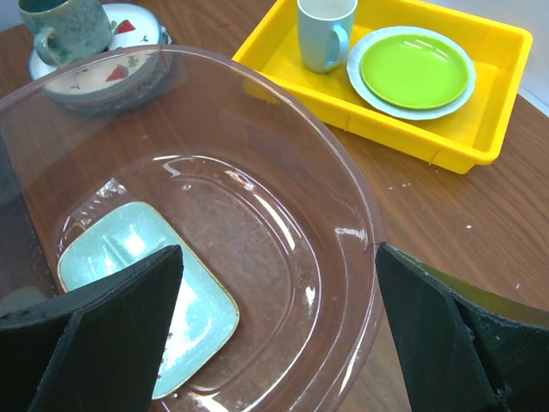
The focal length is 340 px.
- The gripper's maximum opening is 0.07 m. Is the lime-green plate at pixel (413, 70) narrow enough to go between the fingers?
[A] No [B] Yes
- A
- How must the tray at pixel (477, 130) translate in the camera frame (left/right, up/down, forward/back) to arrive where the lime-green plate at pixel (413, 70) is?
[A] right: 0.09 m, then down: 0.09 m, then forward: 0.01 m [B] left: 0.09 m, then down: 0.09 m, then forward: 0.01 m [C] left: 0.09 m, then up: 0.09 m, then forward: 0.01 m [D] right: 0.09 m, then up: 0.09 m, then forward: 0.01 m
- C
